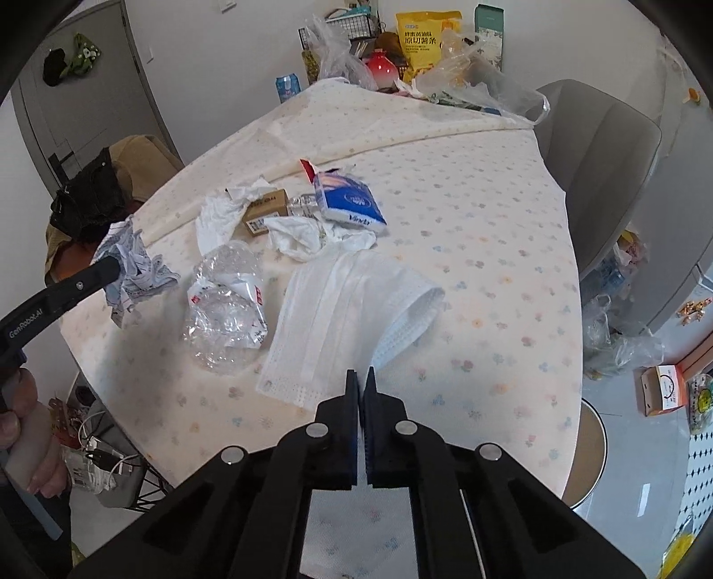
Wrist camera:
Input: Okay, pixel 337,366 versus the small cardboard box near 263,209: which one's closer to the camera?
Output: Pixel 337,366
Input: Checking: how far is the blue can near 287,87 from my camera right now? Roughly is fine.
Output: 57 centimetres
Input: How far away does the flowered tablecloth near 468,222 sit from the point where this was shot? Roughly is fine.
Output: 23 centimetres
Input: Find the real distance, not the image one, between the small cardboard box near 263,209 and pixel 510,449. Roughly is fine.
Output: 27 centimetres
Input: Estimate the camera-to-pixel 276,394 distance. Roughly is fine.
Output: 16 centimetres
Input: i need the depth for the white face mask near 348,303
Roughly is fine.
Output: 14 centimetres
